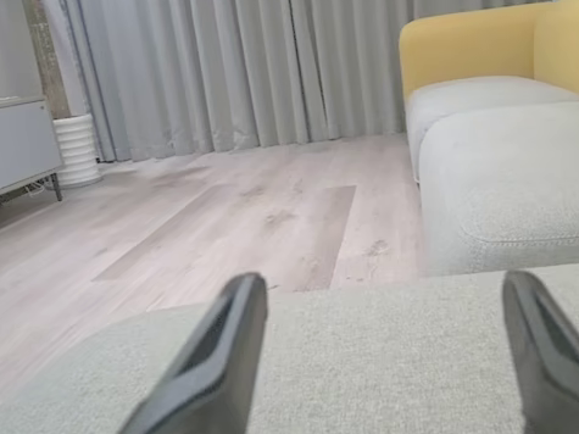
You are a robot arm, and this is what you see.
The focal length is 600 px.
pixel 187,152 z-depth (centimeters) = 412.3
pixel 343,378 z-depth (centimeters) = 35.8
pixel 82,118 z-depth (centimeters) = 342.2
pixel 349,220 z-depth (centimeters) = 210.1
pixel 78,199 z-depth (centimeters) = 309.6
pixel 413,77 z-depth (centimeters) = 310.5
